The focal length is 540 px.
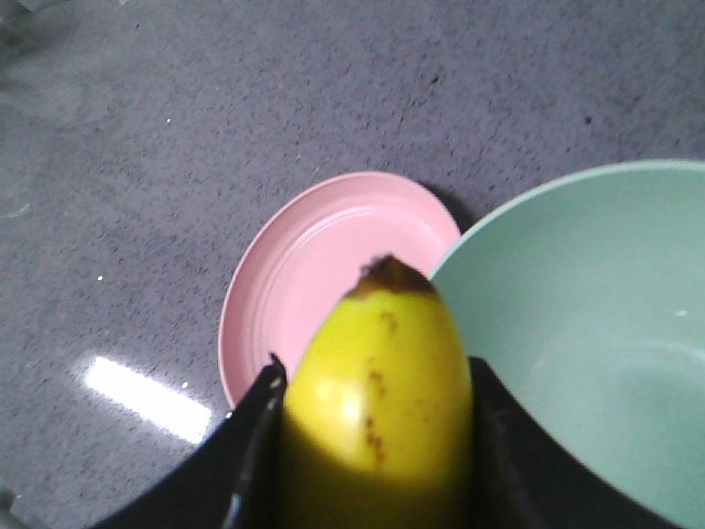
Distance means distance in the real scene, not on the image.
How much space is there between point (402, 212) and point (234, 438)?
1.027ft

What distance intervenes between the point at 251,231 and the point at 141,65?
1.290 feet

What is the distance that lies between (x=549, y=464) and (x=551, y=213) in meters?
0.190

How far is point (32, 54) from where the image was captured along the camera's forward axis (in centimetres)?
98.0

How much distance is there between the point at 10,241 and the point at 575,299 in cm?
73.3

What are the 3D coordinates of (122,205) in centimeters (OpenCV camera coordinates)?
(-26.6, -5.4, 61.6)

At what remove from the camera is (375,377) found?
92 millimetres

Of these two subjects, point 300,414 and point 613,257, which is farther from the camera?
point 613,257

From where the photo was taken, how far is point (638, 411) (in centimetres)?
26.8

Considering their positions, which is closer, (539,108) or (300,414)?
(300,414)

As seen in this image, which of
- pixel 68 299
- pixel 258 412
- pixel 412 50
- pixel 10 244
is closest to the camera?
pixel 258 412

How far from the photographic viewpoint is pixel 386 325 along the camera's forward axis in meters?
0.099

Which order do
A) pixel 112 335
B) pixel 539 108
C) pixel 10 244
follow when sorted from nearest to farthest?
pixel 539 108 → pixel 112 335 → pixel 10 244

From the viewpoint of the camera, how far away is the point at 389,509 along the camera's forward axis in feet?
0.286

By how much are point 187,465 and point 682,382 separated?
0.261 metres

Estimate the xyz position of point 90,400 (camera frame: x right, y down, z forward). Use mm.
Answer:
(-248, 137, 507)

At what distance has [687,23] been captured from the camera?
1.121ft

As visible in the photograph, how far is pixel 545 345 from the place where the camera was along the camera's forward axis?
0.941 ft

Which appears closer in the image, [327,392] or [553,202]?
[327,392]

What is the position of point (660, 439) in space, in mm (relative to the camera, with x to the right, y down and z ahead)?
(144, 89, 259)

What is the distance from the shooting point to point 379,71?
0.481 meters

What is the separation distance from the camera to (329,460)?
8.9 centimetres

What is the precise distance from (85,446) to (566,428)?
1.360 ft
